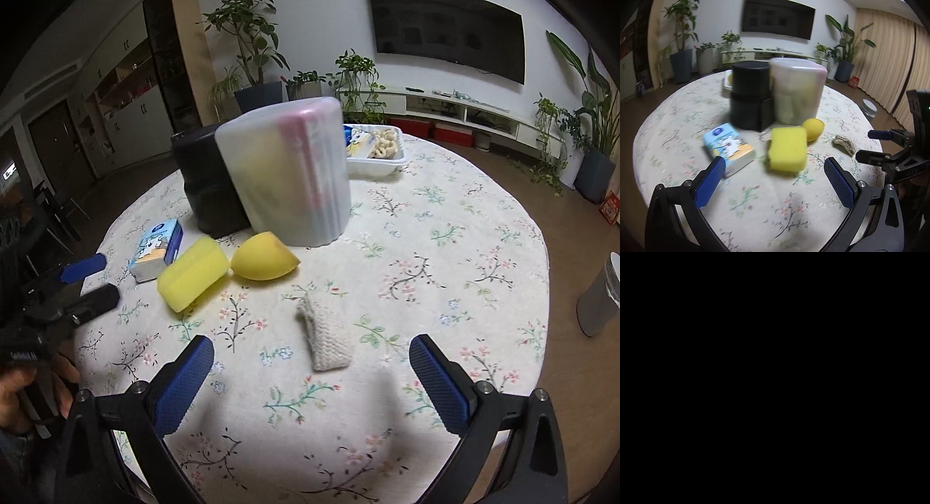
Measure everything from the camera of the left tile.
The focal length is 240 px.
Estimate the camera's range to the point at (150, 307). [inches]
7.7
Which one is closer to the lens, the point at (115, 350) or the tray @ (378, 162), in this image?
point at (115, 350)
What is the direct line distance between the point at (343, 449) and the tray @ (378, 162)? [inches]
11.7
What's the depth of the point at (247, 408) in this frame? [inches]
5.1
